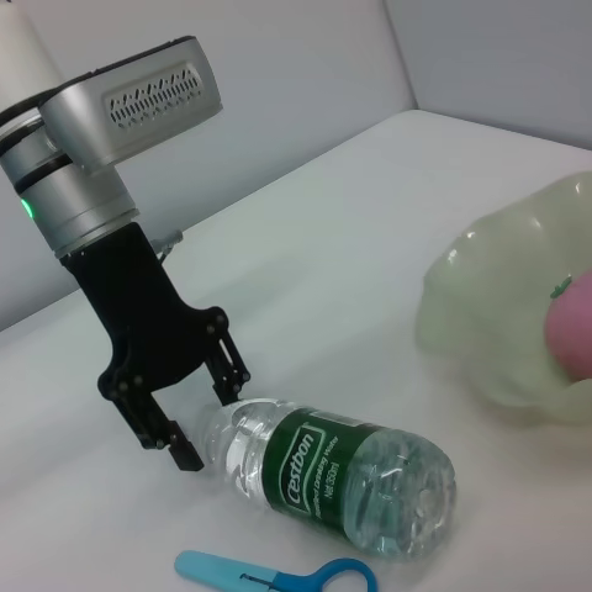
the bottle width estimate:
5.4 cm
the scissors range from camera:
40.9 cm
the bottle range from camera:
34.0 cm
